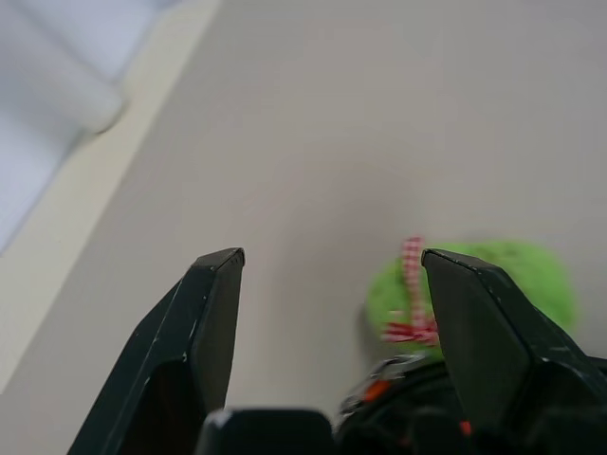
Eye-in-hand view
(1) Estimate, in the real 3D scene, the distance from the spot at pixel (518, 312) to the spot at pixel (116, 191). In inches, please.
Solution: 16.9 inches.
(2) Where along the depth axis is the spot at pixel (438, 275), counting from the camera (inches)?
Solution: 3.8 inches.
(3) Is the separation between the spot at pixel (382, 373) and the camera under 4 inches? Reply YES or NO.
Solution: NO.
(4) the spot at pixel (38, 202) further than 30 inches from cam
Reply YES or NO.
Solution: NO.
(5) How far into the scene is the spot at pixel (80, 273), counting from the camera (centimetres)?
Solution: 36.3 centimetres.
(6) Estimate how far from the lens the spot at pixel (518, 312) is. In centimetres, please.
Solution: 6.6 centimetres.
